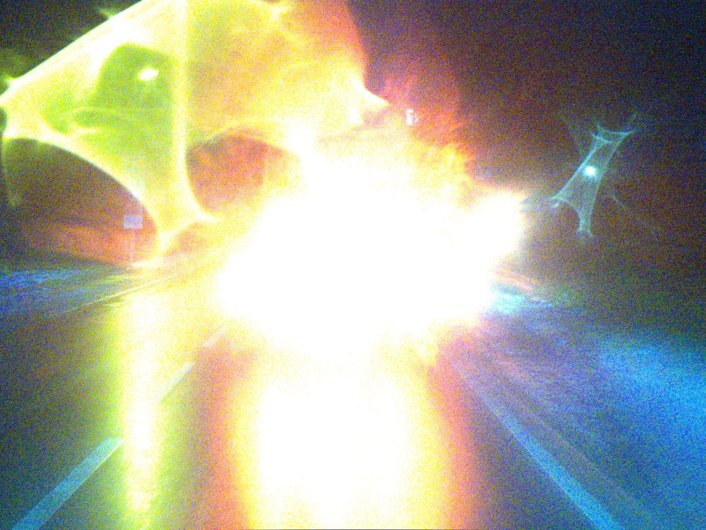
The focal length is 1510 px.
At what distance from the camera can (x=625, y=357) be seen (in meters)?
16.8

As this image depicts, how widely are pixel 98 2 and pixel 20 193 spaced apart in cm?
770

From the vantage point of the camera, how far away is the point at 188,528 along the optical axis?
7840 mm

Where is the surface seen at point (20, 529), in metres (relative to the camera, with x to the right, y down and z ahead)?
(-1.68, 1.33, 7.65)

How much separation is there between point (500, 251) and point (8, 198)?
1563 centimetres

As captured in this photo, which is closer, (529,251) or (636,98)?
(636,98)

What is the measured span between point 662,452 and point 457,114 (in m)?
62.0

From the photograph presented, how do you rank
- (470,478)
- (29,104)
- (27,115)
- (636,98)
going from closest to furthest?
(470,478) < (636,98) < (29,104) < (27,115)

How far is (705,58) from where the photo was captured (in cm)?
4071

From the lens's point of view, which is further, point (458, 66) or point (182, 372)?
point (458, 66)

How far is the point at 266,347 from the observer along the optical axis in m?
17.5

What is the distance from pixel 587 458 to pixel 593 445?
599mm

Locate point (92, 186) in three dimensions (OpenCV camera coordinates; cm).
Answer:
(-1100, -329, 6373)

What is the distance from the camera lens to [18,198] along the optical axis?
4799 centimetres

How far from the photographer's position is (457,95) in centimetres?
7041

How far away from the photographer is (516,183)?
46.5m

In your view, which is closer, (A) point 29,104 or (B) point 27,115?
(A) point 29,104

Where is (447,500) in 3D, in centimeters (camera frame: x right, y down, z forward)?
(54, 135, 875)

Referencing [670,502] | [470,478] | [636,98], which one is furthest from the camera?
[636,98]

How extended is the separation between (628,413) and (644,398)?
4.32 feet

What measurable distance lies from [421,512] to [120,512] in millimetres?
1654

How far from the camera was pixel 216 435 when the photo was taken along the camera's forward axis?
36.6 feet

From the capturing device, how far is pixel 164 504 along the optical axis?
8461 millimetres
